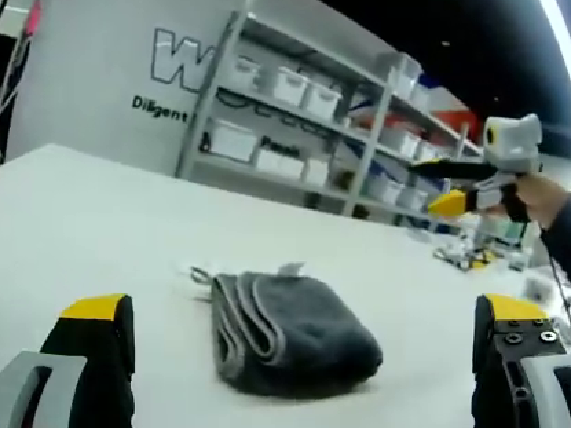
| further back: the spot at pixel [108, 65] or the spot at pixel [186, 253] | the spot at pixel [108, 65] |
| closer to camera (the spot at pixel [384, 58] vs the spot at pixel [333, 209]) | the spot at pixel [384, 58] |
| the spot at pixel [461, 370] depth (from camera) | 0.36 meters |
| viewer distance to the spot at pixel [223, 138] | 2.32 meters |
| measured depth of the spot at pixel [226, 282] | 0.38 meters |
